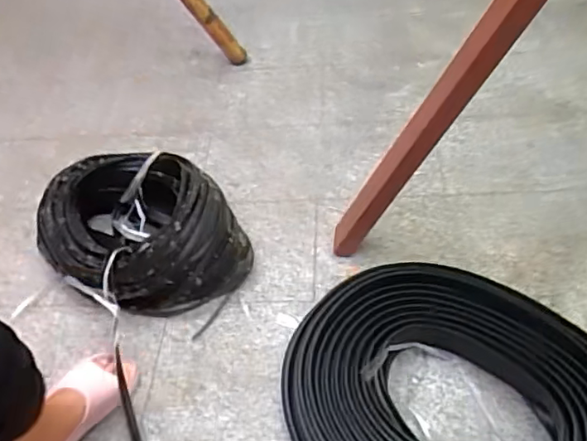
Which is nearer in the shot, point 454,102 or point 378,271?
point 454,102

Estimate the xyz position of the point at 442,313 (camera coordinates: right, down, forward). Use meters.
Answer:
(0.264, 0.165, 1.038)

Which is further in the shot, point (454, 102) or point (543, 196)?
point (543, 196)

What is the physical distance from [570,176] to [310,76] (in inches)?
30.73

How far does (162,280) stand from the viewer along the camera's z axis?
3.625ft

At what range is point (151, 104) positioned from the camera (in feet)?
5.382

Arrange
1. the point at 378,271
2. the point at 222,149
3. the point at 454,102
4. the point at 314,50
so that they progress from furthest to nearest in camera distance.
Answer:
1. the point at 314,50
2. the point at 222,149
3. the point at 378,271
4. the point at 454,102

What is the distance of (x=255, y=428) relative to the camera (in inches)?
39.29

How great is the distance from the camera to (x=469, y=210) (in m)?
1.333

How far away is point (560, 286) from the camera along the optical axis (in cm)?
116.6

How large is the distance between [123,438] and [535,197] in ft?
3.313

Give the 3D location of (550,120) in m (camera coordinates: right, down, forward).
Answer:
(0.664, -0.258, 1.515)

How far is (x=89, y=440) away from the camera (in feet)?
3.254

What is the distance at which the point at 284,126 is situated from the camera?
5.199ft

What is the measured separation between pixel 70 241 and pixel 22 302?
0.600ft

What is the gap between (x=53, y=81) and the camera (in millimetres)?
1899

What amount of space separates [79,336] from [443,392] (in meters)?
0.704

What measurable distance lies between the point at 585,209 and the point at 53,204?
115.1 centimetres

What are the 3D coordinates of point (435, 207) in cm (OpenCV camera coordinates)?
(32.5, -2.9, 133.7)

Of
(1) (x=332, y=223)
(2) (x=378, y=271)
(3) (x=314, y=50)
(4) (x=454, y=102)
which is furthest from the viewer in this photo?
(3) (x=314, y=50)

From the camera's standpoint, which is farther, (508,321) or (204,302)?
(204,302)

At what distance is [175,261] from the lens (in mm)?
1106

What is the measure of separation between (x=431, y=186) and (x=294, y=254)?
1.243ft
